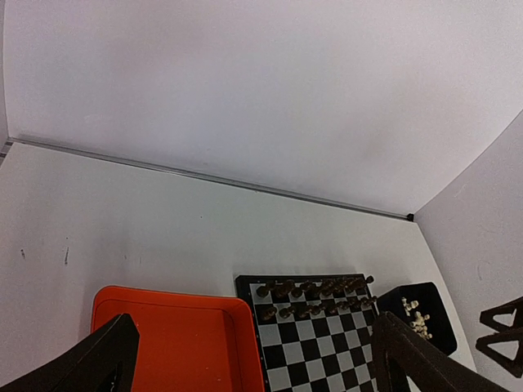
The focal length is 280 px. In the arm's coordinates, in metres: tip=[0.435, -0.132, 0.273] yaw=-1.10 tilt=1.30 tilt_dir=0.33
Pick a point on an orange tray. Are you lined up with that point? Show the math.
Orange tray: at (198, 347)
Going straight down, the gripper lands at: (147, 385)
Gap right in the picture ≈ 0.057 m
Gap up in the picture ≈ 0.061 m
Picture right, in the arm's axes = (cos(yaw), sin(yaw)) = (cos(-1.10), sin(-1.10)) = (0.454, -0.891)
Picture up, in the arm's axes = (-sin(yaw), cos(yaw)) = (0.891, 0.454)
Move = gap right × picture right + gap up × picture up = 0.057 × (0.454, -0.891) + 0.061 × (0.891, 0.454) = (0.080, -0.023) m
Target = tip + move = (0.435, -0.132) + (0.080, -0.023) = (0.515, -0.155) m
Length of the move = √(0.080² + (-0.023)²) = 0.083 m
Lined up (within 0.02 m)? 0.083 ≥ 0.02, so no
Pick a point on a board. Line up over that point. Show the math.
Board: at (320, 353)
Going straight down, the gripper lands at: (147, 385)
Gap right in the picture ≈ 0.241 m
Gap up in the picture ≈ 0.070 m
Picture right, in the arm's axes = (cos(yaw), sin(yaw)) = (cos(-1.10), sin(-1.10)) = (0.454, -0.891)
Picture up, in the arm's axes = (-sin(yaw), cos(yaw)) = (0.891, 0.454)
Move = gap right × picture right + gap up × picture up = 0.241 × (0.454, -0.891) + 0.070 × (0.891, 0.454) = (0.172, -0.183) m
Target = tip + move = (0.435, -0.132) + (0.172, -0.183) = (0.607, -0.315) m
Length of the move = √(0.172² + (-0.183)²) = 0.251 m
Lined up before the move (within 0.02 m)? 0.251 ≥ 0.02, so no
